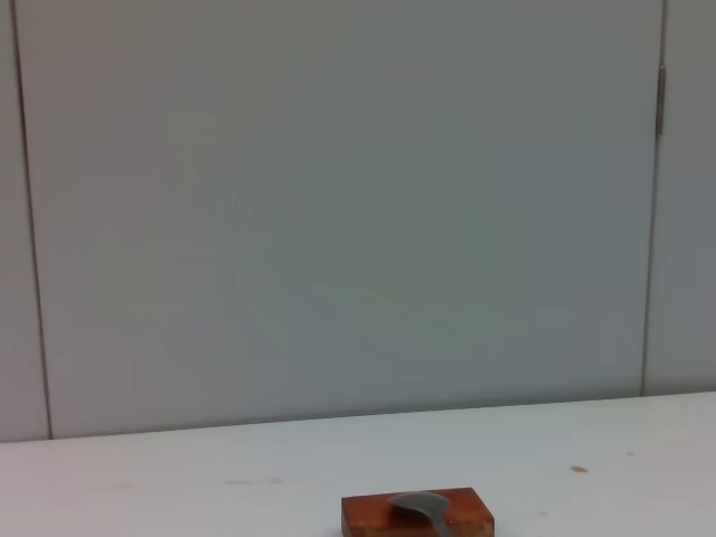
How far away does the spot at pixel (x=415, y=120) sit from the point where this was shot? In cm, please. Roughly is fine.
Close to 42 cm.
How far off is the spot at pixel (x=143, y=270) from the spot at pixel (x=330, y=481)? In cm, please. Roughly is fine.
About 17 cm, straight-line.
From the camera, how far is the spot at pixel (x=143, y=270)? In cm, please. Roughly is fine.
It's 42 cm away.
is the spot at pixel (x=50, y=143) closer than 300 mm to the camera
no
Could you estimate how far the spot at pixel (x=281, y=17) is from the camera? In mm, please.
Roughly 397 mm.
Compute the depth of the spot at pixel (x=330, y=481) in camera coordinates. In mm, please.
Its depth is about 360 mm.
